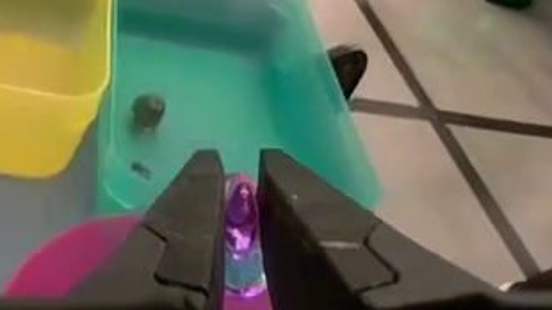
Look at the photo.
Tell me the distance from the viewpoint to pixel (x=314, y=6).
about 2.296 m

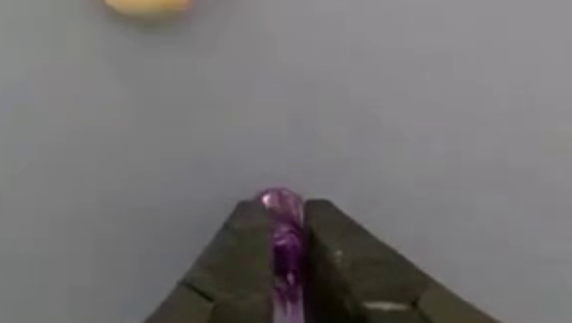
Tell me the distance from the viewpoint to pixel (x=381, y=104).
about 0.116 m

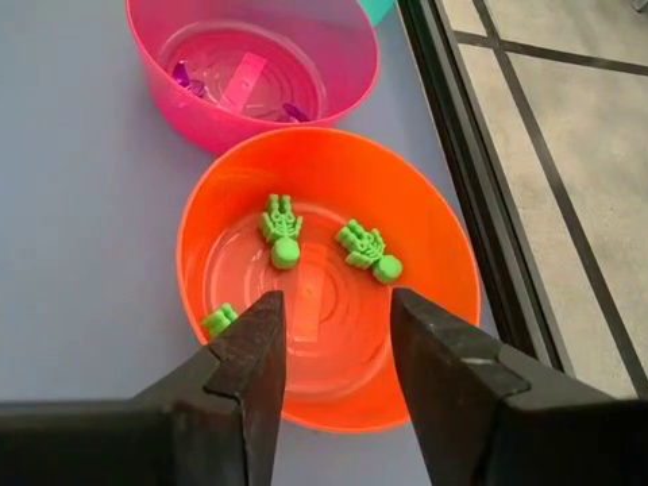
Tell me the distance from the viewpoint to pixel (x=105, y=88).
about 0.206 m

